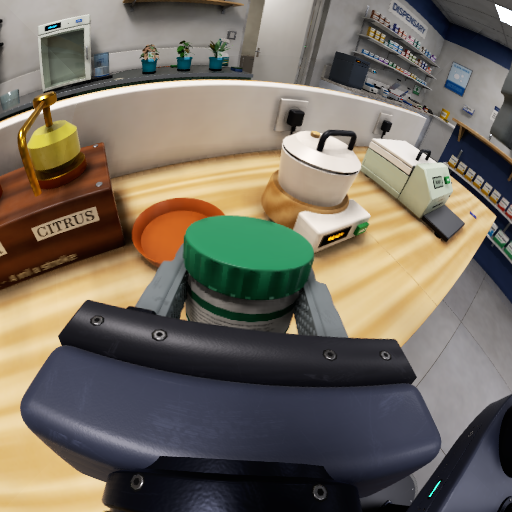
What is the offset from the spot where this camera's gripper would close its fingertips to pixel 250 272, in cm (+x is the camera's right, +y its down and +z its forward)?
(0.5, 0.2, -5.7)

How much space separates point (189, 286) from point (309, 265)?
0.062 metres

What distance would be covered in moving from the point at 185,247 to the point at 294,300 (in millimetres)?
62

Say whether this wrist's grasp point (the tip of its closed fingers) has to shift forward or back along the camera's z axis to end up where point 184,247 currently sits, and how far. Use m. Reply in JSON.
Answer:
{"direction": "back", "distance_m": 0.034}

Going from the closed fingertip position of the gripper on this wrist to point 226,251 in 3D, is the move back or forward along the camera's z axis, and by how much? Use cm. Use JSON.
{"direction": "back", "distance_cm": 4.9}

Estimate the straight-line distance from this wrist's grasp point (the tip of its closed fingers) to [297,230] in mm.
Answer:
228

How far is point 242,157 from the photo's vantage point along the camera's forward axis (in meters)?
0.558

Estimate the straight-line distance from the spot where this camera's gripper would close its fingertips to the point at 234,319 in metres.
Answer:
0.052

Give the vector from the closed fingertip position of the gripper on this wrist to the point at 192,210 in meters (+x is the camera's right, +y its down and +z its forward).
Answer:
(-0.094, -0.077, 0.232)

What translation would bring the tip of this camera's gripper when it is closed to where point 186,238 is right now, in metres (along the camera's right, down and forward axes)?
(-0.027, -0.013, -0.042)

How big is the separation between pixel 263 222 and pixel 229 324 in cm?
6.9

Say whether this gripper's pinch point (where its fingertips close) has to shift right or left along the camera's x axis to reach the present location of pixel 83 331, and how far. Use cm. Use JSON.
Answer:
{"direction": "left", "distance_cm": 4.3}

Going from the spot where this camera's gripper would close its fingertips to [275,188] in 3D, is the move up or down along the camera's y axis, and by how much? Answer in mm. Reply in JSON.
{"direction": "up", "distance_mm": 110}

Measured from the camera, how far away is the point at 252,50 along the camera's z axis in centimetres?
435.4

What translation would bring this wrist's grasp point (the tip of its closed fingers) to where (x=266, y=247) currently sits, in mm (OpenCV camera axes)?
(12, -9, -37)

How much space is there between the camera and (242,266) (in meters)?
0.105

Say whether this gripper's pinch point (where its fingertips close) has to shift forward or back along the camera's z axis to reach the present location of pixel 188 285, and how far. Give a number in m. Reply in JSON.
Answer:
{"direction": "back", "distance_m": 0.033}

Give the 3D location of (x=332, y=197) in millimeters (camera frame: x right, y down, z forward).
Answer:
(113, -87, 361)

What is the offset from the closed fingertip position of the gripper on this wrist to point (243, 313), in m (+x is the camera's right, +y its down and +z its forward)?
(0.001, 0.022, -0.047)

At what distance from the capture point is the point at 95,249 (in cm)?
30.2
